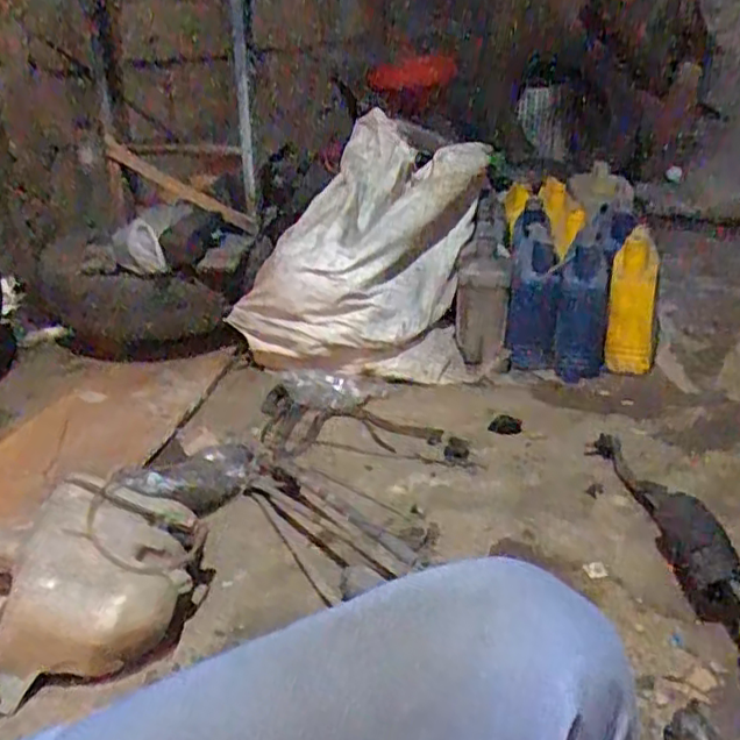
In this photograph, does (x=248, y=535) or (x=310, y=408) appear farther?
(x=310, y=408)

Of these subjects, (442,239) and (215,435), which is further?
(442,239)

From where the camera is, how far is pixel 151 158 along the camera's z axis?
167.8 centimetres

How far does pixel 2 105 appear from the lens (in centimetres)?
161.1

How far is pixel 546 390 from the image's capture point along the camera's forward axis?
145.9cm

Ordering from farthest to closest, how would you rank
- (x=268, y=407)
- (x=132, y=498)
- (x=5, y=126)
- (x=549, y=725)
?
(x=5, y=126) → (x=268, y=407) → (x=132, y=498) → (x=549, y=725)

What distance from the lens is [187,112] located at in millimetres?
1655

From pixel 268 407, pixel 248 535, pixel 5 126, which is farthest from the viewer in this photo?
pixel 5 126

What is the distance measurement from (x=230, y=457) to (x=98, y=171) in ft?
2.476

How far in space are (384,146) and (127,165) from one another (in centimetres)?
55.7

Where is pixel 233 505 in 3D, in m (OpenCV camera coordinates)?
(-0.216, 0.214, 1.151)

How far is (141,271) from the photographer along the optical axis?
4.865 feet

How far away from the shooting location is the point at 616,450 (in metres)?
1.245

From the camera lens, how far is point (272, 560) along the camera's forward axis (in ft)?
3.543

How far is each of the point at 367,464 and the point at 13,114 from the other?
1.120m

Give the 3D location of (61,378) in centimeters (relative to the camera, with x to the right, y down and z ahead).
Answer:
(-67.0, 1.9, 157.9)

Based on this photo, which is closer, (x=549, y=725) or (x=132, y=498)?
(x=549, y=725)

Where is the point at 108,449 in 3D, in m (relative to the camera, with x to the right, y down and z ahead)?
(-0.512, 0.156, 1.427)

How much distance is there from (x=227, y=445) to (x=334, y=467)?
7.65 inches

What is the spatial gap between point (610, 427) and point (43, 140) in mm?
1351

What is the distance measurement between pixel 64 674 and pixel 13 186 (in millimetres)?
1200

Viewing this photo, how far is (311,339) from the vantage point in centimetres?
143.9

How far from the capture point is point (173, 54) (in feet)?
5.334
